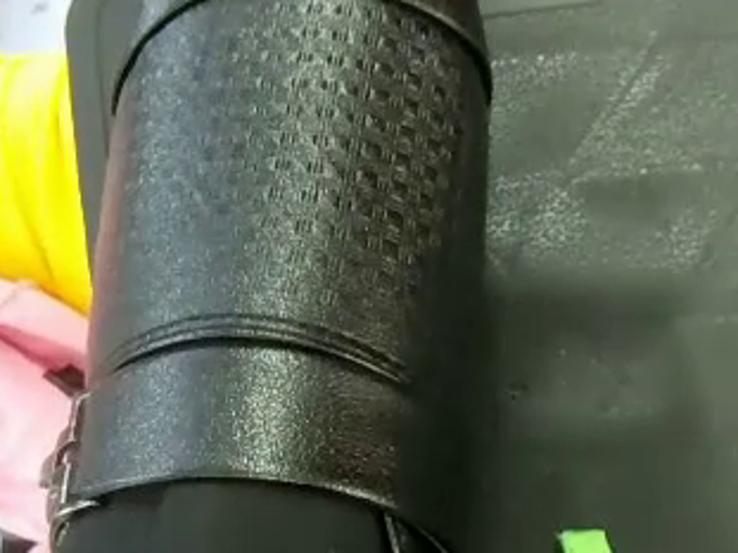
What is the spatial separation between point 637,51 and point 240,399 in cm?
12.3

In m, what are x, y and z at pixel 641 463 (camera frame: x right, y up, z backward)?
(0.065, -0.044, -0.194)

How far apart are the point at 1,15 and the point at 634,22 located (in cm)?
164.6

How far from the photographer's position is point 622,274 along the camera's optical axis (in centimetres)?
19.2

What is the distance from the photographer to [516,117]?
7.65 inches

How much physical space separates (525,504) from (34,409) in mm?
477

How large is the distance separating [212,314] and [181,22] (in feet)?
0.20

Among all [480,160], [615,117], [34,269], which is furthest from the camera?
[34,269]

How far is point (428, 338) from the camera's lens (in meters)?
0.14

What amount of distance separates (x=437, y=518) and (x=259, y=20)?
0.09 m

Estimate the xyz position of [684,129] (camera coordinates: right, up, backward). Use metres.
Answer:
(0.072, 0.034, -0.186)

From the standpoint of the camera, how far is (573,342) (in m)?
0.20

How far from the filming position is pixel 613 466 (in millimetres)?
195

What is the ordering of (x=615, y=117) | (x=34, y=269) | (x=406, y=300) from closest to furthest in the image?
(x=406, y=300), (x=615, y=117), (x=34, y=269)

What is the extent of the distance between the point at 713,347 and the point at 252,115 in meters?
0.12

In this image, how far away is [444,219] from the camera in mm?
151

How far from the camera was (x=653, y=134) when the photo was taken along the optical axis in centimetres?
18.8

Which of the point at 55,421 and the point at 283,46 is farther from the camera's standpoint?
the point at 55,421

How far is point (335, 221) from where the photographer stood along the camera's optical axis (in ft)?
0.46

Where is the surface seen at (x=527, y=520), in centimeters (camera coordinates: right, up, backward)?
(3.9, -5.9, -20.0)

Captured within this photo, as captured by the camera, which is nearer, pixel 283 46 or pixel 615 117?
pixel 283 46

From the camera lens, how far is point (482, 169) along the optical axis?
16.7cm

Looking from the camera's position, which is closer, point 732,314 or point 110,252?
point 110,252
